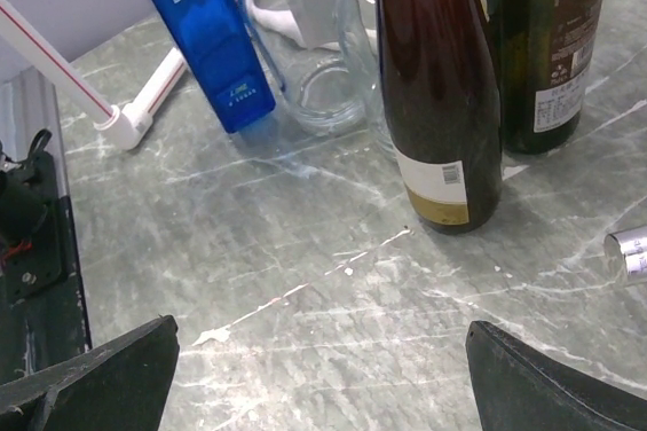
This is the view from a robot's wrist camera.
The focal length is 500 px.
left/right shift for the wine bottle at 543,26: right: 13.2 cm
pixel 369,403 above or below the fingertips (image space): below
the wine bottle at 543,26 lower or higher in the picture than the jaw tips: higher
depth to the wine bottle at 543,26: 30.7 cm
